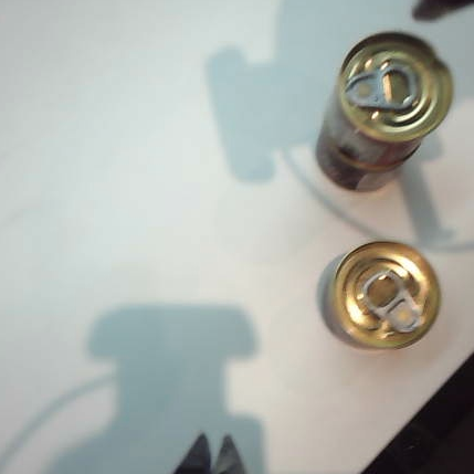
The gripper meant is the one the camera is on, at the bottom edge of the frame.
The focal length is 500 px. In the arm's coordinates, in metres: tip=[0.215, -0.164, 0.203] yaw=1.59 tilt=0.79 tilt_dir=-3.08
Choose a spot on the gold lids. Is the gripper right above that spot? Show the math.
Gold lids: at (386, 294)
Going straight down, the gripper lands at: (254, 420)
Offset right in the image ≈ 0.065 m
Offset up in the image ≈ 0.063 m
Image right, in the arm's axes = (cos(yaw), sin(yaw)) = (cos(1.59), sin(1.59)) = (-0.019, 1.000)
Image up, in the arm's axes = (-sin(yaw), cos(yaw)) = (-1.000, -0.019)
Move = offset right × image right + offset up × image up = 0.065 × (-0.019, 1.000) + 0.063 × (-1.000, -0.019) = (-0.064, 0.064) m
Target = tip + move = (0.215, -0.164) + (-0.064, 0.064) = (0.151, -0.100) m
Length of the move = √((-0.064)² + 0.064²) = 0.091 m
Lined up (within 0.02 m)? 0.091 ≥ 0.02, so no
